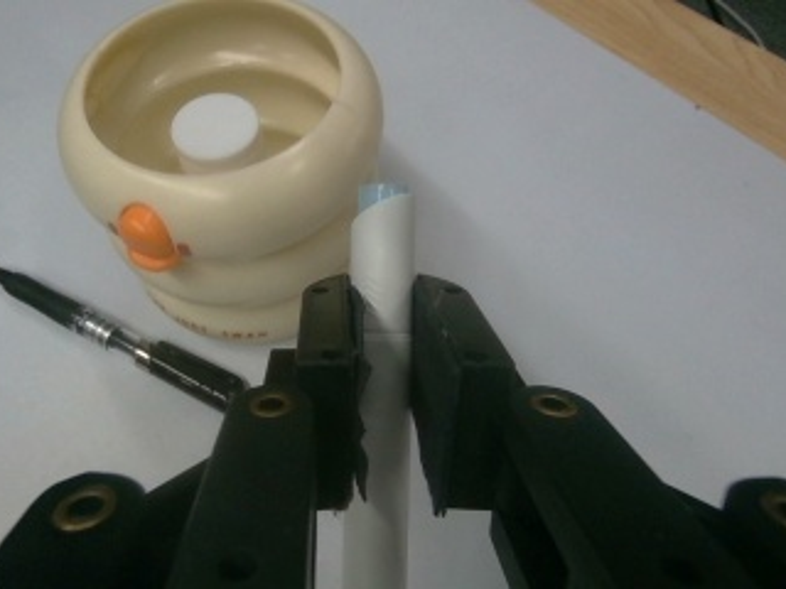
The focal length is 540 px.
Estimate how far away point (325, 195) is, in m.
0.152
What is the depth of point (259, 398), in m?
0.073
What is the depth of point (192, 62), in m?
0.199
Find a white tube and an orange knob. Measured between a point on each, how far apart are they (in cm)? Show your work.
White tube: pixel (381, 229), depth ≈ 9.4 cm
Orange knob: pixel (153, 254), depth ≈ 15.0 cm
Gap in the image plane ≈ 5.9 cm
Depth gap = 15.0 − 9.4 = 5.6 cm
Total distance = √(gap in the image plane² + depth gap²) = √(5.9² + 5.6²) = 8.1 cm
